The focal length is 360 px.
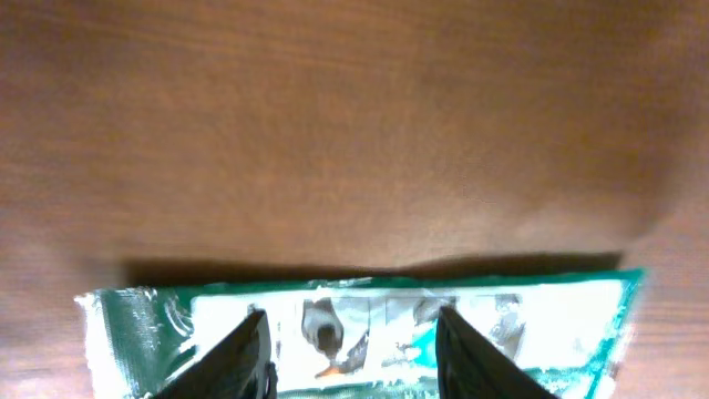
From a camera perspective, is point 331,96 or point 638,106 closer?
point 331,96

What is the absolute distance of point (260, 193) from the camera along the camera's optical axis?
0.572 ft

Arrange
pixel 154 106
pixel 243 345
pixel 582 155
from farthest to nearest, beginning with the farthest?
pixel 582 155 → pixel 154 106 → pixel 243 345

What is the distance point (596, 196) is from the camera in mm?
211

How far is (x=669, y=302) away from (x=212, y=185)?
30.9cm

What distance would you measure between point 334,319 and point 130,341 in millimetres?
100

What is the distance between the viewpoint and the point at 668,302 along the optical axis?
250 millimetres

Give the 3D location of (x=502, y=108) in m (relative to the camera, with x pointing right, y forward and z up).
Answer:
(0.075, 0.183, 0.047)

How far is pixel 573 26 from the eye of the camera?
0.579 ft

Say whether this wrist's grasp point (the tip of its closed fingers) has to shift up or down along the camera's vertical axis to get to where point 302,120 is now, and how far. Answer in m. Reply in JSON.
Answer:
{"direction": "up", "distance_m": 0.071}

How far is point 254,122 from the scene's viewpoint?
0.16 metres

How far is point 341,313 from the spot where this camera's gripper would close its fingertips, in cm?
9.3

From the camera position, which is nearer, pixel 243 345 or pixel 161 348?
pixel 243 345

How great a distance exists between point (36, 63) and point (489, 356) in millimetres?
190

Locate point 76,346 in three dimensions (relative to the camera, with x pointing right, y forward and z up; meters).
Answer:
(-0.143, 0.182, -0.075)

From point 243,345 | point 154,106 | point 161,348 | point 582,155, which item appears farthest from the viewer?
point 582,155

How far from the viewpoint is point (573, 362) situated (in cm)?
23.0

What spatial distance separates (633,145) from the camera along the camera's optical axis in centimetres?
20.4

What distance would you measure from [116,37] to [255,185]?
0.08 metres

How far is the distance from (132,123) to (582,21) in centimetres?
21.8

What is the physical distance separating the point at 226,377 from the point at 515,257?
19.2 centimetres

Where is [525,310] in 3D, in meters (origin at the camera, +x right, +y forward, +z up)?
(0.098, 0.206, -0.064)

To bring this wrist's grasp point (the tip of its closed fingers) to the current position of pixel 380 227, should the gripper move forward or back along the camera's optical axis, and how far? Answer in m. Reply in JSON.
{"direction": "forward", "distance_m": 0.097}

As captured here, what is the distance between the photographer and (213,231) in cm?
17.6

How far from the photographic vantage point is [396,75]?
0.17 m

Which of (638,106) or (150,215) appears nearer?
(150,215)

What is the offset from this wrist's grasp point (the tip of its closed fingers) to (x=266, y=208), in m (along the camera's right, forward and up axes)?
(-0.043, 0.082, 0.029)
